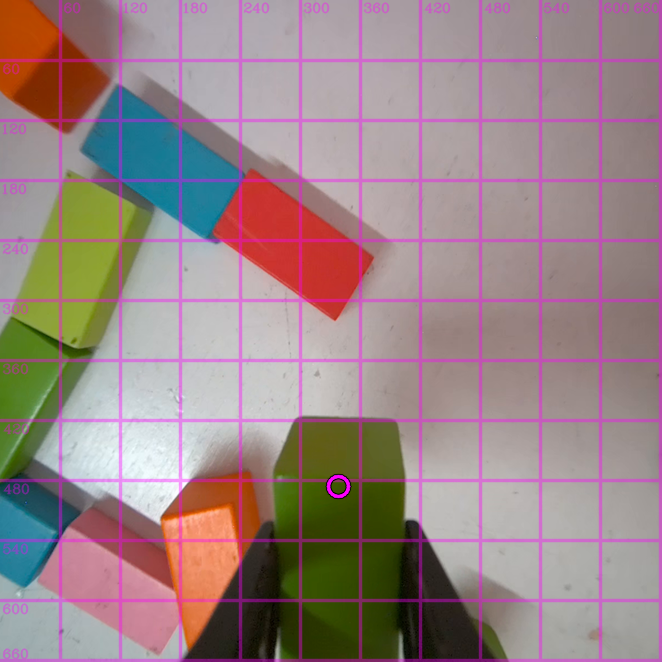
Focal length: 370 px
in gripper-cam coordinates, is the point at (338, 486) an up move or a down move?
Up.
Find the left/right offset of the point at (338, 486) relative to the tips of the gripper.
Left 0.1 inches.
